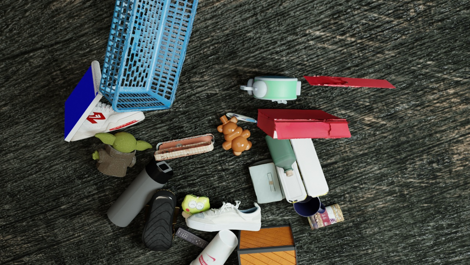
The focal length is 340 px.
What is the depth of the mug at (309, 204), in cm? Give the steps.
Opposite edges: (293, 206), (324, 206)
Real size across the line of sight ≈ 9.7 cm
Apparent size = 324 − 293 = 31 px
Depth = focal length × real size / apparent size = 340 × 9.7 / 31 = 106.4 cm
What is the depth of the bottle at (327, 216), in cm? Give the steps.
Opposite edges: (308, 221), (341, 211)
Real size across the line of sight ≈ 11.0 cm
Apparent size = √((341 − 308)² + (221 − 211)²) = 34 px
Depth = focal length × real size / apparent size = 340 × 11.0 / 34 = 110.0 cm
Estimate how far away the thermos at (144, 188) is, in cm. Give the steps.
Opposite edges: (166, 162), (113, 223)
Real size across the line of sight ≈ 25.6 cm
Apparent size = √((166 − 113)² + (223 − 162)²) = 81 px
Depth = focal length × real size / apparent size = 340 × 25.6 / 81 = 107.5 cm
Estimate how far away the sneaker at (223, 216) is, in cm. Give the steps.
Opposite edges: (186, 217), (261, 217)
Real size across the line of sight ≈ 23.5 cm
Apparent size = 261 − 186 = 75 px
Depth = focal length × real size / apparent size = 340 × 23.5 / 75 = 106.5 cm
